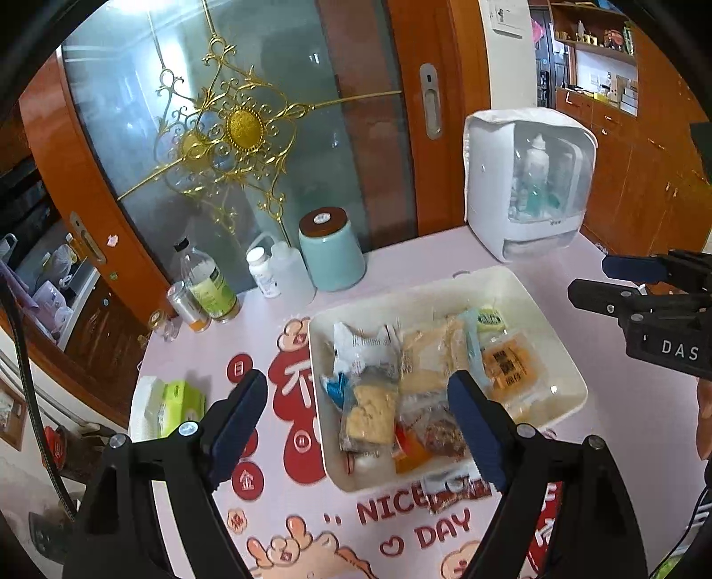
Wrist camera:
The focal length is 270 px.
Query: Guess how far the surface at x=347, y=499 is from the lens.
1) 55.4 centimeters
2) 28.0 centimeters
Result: 2
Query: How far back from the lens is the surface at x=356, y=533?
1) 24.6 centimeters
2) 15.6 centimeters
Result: 1
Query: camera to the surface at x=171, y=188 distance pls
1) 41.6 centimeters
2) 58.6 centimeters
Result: 1
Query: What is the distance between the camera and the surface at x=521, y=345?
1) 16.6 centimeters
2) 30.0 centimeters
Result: 2
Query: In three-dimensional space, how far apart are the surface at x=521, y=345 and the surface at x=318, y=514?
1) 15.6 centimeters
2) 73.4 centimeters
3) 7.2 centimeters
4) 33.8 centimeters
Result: 4
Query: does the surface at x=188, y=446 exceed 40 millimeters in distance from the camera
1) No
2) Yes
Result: 2
